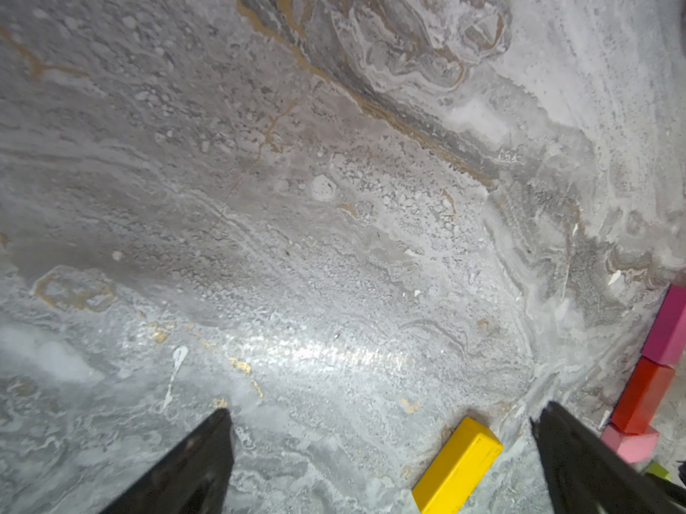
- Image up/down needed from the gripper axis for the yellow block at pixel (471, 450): down
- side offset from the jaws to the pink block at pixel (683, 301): right: 23.2 cm
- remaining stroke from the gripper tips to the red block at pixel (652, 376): 12.0 cm
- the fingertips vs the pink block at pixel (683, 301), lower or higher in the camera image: lower
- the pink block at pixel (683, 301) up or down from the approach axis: down
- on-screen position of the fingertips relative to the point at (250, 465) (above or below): above
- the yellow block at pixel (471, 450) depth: 19.2 cm
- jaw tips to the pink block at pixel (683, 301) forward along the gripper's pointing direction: 13.6 cm
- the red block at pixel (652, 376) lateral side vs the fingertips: right
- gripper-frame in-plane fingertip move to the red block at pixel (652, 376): right: 21.7 cm / down: 12.2 cm
